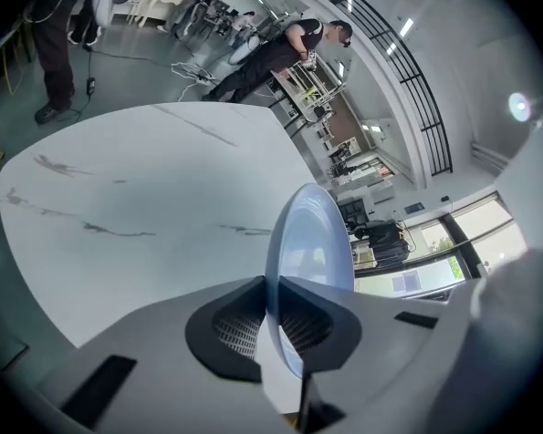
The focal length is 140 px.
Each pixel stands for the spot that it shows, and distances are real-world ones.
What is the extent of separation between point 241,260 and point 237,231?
0.150 ft

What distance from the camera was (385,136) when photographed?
345.8 cm

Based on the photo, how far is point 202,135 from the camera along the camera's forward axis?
7.92 inches

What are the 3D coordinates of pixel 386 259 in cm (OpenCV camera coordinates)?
(213.5, 81.0, 211.4)

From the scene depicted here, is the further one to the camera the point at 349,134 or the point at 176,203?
the point at 349,134

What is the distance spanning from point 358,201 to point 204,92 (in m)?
4.096

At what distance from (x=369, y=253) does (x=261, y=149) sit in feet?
12.417

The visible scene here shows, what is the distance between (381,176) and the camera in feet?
11.599

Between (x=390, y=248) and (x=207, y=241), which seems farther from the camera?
(x=390, y=248)

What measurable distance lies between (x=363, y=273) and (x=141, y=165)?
134.70 inches

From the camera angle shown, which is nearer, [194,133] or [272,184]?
[194,133]

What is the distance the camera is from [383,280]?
2.173 m

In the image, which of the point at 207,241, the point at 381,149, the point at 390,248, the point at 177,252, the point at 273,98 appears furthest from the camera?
the point at 381,149

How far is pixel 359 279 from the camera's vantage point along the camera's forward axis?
2.554 m

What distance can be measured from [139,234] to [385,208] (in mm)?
4358

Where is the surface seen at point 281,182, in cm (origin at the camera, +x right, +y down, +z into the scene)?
(2.7, -8.9, 35.3)

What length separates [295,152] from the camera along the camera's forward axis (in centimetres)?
49.9

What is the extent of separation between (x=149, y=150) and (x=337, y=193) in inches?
189.31

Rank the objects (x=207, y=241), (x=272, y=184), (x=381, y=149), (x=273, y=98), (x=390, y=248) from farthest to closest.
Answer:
(x=381, y=149)
(x=273, y=98)
(x=390, y=248)
(x=272, y=184)
(x=207, y=241)

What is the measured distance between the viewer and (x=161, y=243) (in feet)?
0.422

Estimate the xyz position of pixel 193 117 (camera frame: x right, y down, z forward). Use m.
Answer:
(-0.141, -0.180, 0.193)

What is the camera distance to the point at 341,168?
4731mm

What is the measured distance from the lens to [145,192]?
0.124m
